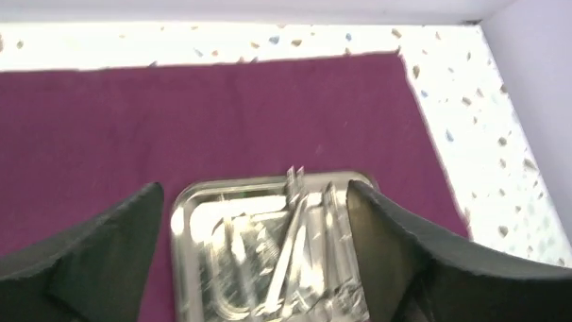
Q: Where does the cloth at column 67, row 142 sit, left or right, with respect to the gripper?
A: Left!
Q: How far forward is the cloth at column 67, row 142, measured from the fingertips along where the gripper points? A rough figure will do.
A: 5 in in the pointing direction.
